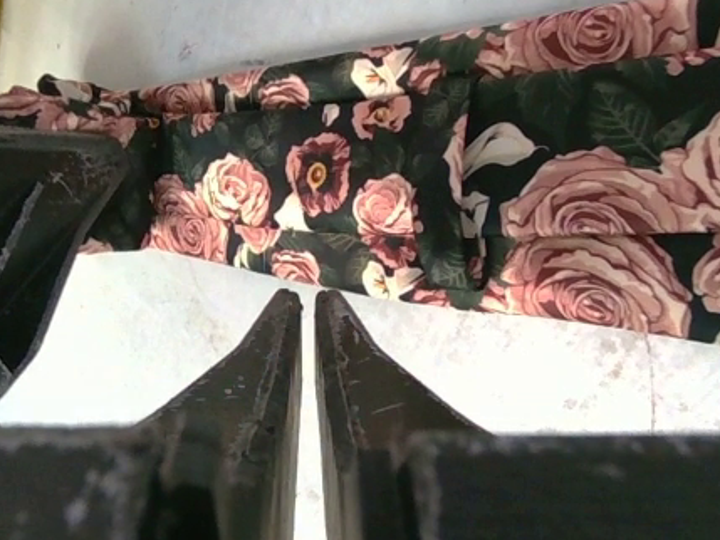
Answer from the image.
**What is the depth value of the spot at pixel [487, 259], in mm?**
About 163 millimeters from the camera.

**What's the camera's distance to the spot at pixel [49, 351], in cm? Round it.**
Maybe 32 centimeters.

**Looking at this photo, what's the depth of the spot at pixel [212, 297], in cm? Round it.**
It's roughly 24 centimeters from the lens.

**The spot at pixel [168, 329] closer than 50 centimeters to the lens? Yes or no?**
Yes

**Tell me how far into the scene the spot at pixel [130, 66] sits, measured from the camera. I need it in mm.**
The camera is 240 millimeters from the spot at pixel [130, 66].

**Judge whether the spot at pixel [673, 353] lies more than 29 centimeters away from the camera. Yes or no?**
No

